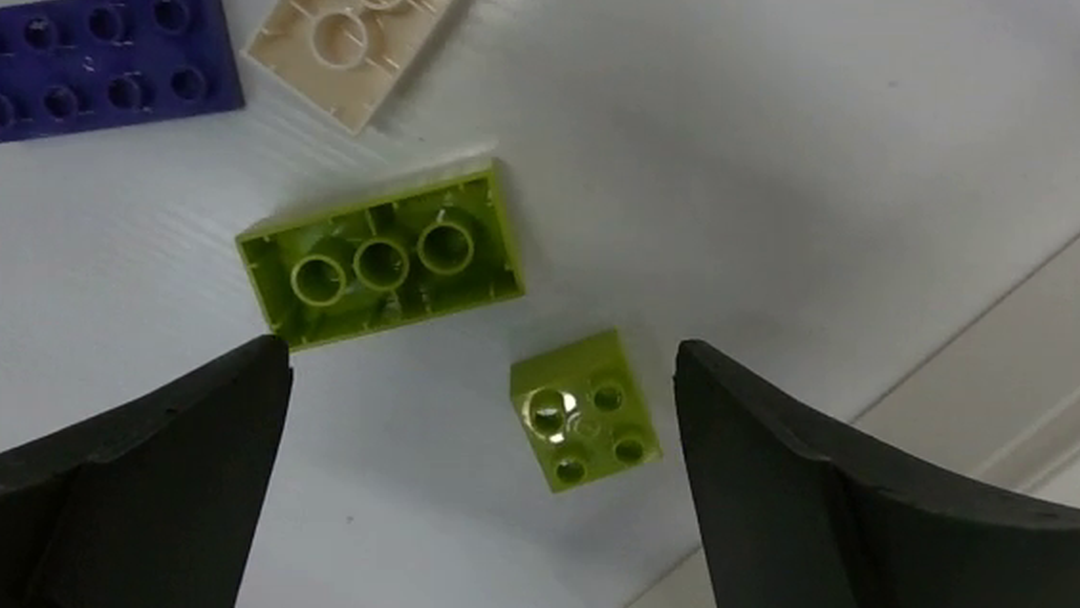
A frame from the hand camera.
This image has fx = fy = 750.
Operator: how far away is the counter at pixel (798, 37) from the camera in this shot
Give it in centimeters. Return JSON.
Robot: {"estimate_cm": 18.2}
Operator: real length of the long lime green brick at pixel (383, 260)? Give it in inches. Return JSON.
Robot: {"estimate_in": 2.5}
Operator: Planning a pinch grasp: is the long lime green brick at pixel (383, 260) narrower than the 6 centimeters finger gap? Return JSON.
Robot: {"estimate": true}
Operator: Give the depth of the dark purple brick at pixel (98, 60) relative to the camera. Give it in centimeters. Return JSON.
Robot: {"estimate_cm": 17.9}
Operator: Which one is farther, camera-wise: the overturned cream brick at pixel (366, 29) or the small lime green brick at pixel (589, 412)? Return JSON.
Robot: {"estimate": "small lime green brick"}
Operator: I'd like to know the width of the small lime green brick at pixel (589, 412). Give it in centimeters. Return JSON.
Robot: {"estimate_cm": 3.1}
